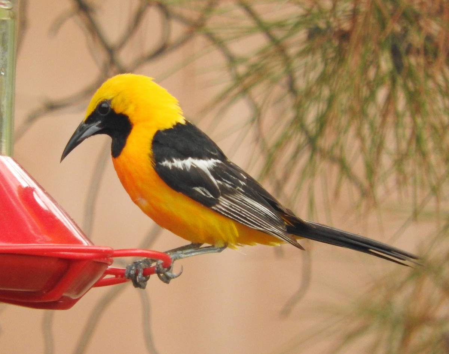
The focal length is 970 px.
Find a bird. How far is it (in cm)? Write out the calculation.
Location: (195, 178)
Opposite edges: (87, 111), (405, 264)
Apparent span = sqrt((405 - 87)^2 + (264 - 111)^2) = 353 px
Physical span ≈ 18.0 cm
Depth = focal length * physical span / apparent span = 970 * 18.0 / 353 = 49.5 cm
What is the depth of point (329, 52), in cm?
49.3
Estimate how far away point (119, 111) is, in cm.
49.5
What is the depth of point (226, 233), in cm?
49.3
